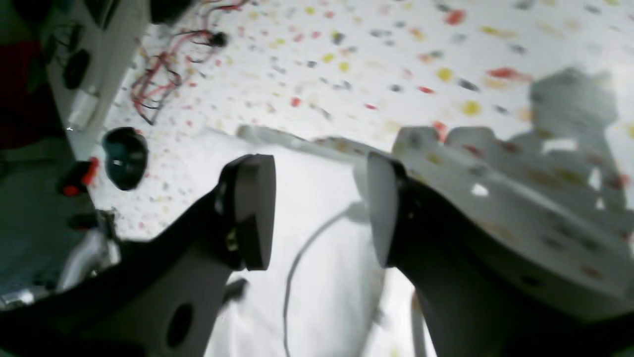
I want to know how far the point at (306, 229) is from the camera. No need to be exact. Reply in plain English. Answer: The camera is 263 millimetres from the point at (306, 229).
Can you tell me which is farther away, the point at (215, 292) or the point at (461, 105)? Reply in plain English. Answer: That would be the point at (461, 105).
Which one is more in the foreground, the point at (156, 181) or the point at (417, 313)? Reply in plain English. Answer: The closer one is the point at (417, 313).
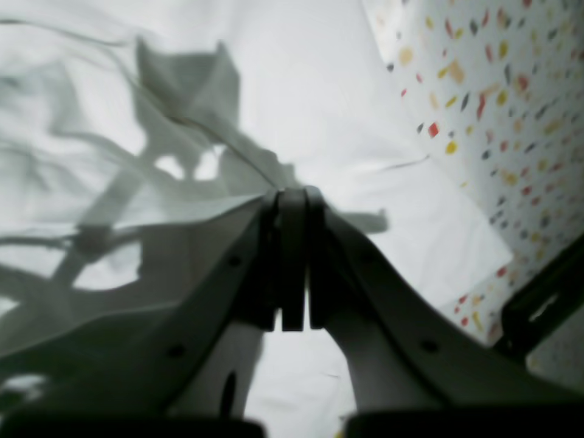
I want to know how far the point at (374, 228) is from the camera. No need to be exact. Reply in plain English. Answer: The camera is 239 millimetres from the point at (374, 228).
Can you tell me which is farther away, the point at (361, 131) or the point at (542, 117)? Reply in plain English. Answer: That would be the point at (542, 117).
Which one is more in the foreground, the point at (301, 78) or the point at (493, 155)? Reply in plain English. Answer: The closer one is the point at (301, 78).
